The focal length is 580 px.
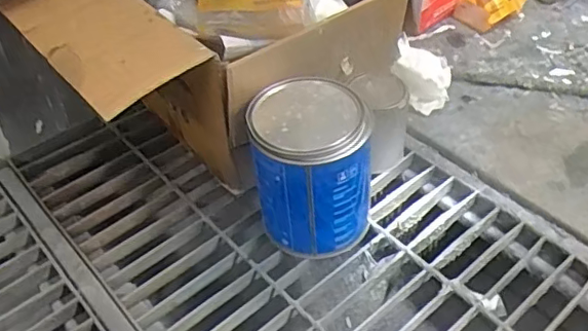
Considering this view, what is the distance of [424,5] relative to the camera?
1.226 metres

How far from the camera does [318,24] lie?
819mm

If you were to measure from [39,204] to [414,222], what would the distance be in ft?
2.017

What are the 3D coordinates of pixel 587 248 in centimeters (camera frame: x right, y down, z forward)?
(43.7, 12.3, 86.7)

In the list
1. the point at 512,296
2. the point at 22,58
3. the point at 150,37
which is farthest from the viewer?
the point at 22,58

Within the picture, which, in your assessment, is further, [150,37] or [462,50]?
[462,50]

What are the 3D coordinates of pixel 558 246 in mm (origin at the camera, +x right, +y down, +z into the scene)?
(398, 121, 875)

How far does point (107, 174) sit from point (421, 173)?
1.835 feet

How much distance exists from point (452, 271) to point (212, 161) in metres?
0.430

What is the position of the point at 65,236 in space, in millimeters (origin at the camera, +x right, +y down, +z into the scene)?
(-360, 112, 929)

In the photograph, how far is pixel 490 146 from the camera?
1.029m

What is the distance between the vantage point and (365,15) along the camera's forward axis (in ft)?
2.823

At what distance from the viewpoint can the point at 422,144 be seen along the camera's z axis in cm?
102.3

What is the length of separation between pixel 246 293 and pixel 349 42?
401mm

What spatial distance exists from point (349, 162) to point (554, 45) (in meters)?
0.769

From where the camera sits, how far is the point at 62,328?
837 mm

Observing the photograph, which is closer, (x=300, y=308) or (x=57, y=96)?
(x=300, y=308)

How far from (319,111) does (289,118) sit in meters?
0.041

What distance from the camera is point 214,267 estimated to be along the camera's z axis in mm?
874

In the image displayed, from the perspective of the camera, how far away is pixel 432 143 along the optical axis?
3.392 feet

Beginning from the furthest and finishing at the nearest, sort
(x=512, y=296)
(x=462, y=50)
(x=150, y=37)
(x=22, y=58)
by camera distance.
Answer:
1. (x=462, y=50)
2. (x=22, y=58)
3. (x=512, y=296)
4. (x=150, y=37)

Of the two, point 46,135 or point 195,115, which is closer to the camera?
point 195,115

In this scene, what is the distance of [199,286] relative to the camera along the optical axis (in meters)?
0.857
